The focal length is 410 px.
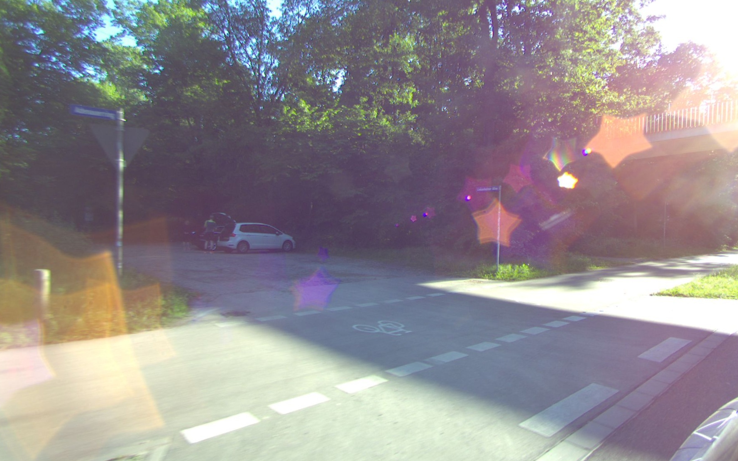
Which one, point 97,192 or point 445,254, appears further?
point 97,192

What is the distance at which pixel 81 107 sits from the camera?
6382 millimetres

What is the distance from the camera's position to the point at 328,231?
23.3 meters

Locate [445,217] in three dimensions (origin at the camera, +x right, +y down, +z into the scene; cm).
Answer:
(346, -56, 1848)

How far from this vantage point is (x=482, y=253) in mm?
16757

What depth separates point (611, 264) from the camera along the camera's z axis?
1721 centimetres

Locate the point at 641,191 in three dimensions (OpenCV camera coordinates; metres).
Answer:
(21.05, -2.90, 31.51)

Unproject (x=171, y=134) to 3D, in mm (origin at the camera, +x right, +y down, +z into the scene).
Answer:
(-15624, -7304, 32770)

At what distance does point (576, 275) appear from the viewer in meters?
13.4

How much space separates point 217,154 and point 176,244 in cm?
643

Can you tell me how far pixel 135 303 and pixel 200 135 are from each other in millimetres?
25648

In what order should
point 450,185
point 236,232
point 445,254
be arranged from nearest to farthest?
point 445,254, point 450,185, point 236,232

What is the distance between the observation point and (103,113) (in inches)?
258

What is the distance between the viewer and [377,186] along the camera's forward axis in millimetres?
20945

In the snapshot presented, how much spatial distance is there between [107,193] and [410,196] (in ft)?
76.2

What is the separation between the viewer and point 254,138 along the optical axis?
2653 centimetres

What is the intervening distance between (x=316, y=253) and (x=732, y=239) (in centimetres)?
3757

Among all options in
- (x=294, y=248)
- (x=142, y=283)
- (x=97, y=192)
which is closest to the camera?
(x=142, y=283)

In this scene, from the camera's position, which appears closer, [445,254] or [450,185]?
[445,254]

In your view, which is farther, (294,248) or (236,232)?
(294,248)

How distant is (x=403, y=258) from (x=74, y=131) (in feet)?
111

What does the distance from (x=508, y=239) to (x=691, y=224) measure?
30.0m

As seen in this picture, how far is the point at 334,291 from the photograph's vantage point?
32.2 feet
